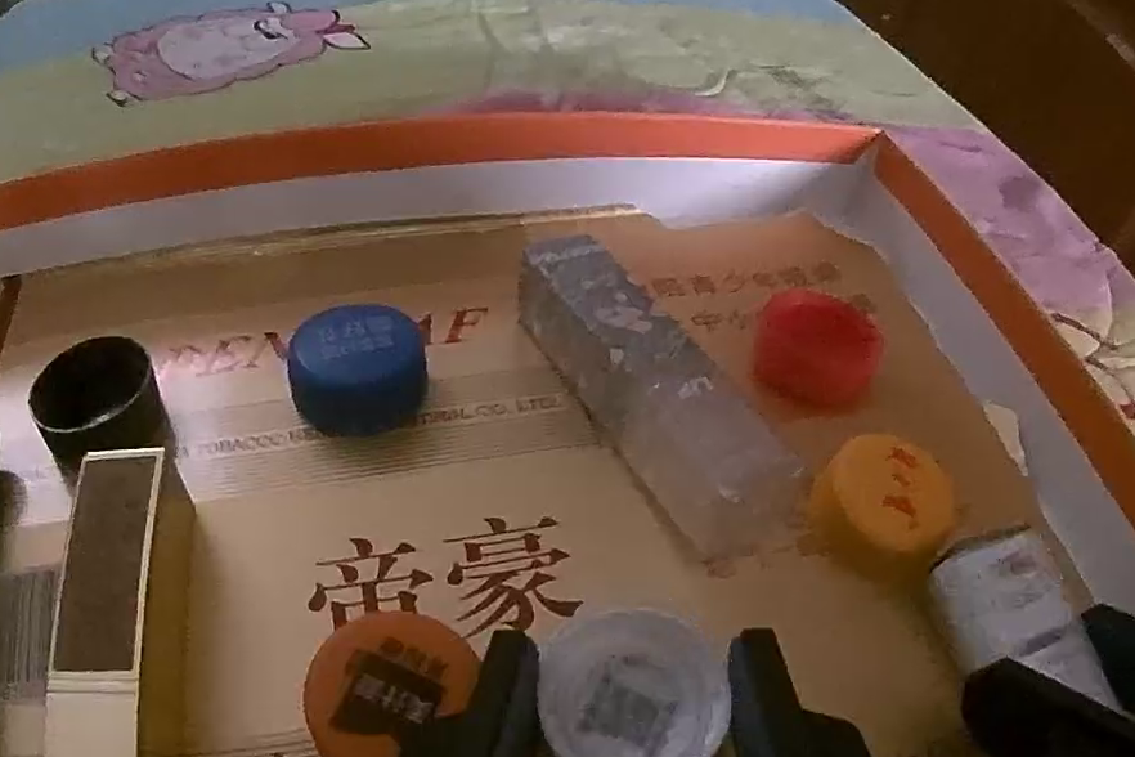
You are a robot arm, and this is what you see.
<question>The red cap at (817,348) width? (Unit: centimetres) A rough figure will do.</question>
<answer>3 centimetres</answer>
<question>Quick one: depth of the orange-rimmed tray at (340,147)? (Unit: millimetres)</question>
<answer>180 millimetres</answer>
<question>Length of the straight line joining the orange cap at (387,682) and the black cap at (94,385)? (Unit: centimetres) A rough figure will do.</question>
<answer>10 centimetres</answer>
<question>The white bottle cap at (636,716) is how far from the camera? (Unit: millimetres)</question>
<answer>125 millimetres</answer>
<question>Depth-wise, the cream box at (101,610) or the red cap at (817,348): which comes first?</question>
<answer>the cream box</answer>
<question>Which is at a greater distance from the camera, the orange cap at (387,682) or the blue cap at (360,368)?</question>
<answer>the blue cap</answer>
